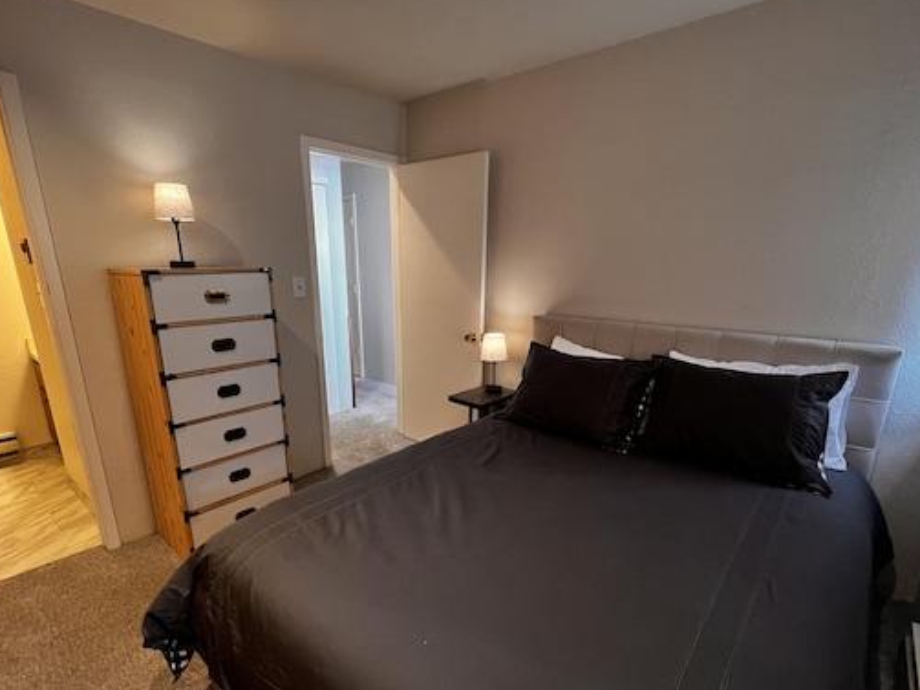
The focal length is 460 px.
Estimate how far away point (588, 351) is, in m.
2.42
